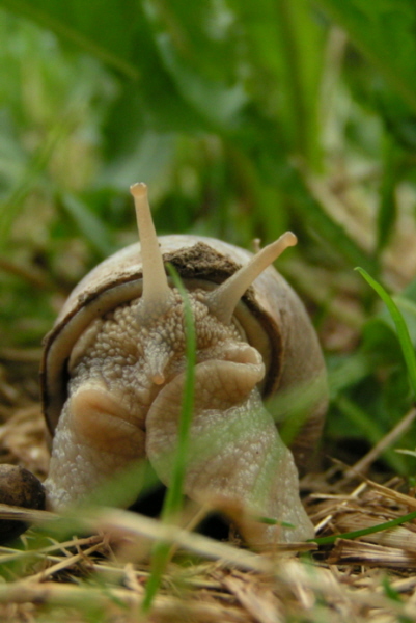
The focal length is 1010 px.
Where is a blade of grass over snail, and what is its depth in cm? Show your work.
Pixel: (179, 454)
Endpoints: (148, 610), (173, 267)
Span in the image = sqrt((173 - 148)^2 + (610 - 267)^2) = 344 px
Physical span ≈ 4.1 cm
Depth = focal length * physical span / span in the image = 1010 * 4.1 / 344 = 12.0 cm
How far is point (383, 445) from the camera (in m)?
0.178
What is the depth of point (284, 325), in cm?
16.6
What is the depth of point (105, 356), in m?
0.156
